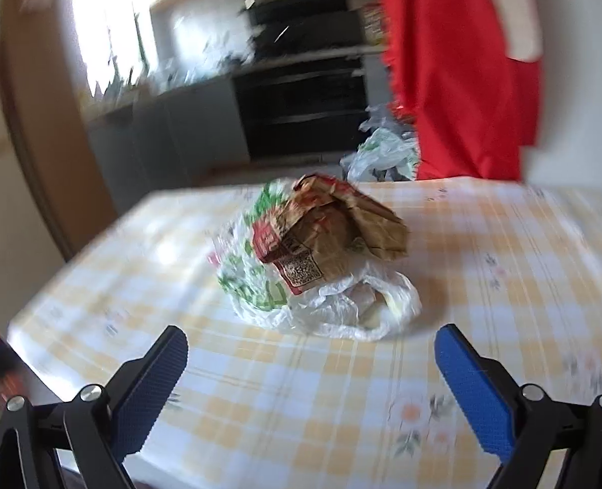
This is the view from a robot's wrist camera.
Compare the depth of the point at 445,254 and the point at 254,7. Which is farther? Return JSON.
Answer:
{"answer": "point at 254,7"}
Out of the point at 320,15 and the point at 413,318, which one is the farther away? Return JSON.
Answer:
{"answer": "point at 320,15"}
The point at 254,7 to the point at 317,164, how far, in feet? Return JSON.
Answer:
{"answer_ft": 4.6}
How far from the camera would you say the point at 200,179 is, in feet? Return JSON.
Answer:
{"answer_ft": 7.1}
what depth is the point at 350,123 at
Use feet. Return JSON.
Answer:
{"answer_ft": 6.3}
3ft — is the point at 317,164 closer than that to the camera? Return JSON.
Answer:
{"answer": false}
